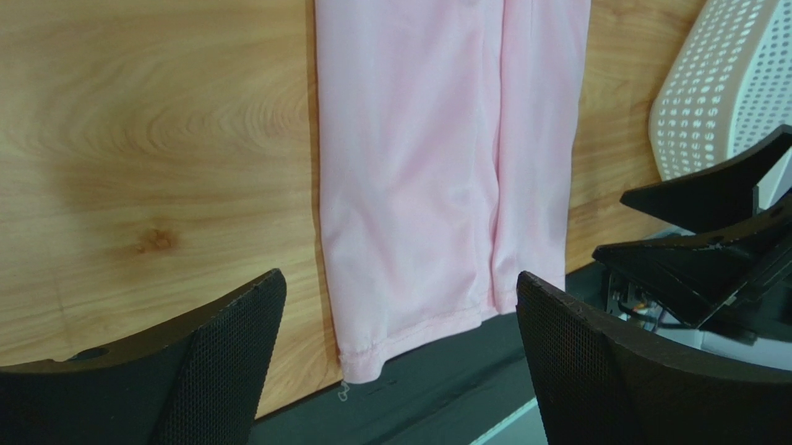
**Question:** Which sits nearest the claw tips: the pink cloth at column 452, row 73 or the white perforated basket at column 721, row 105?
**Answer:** The pink cloth.

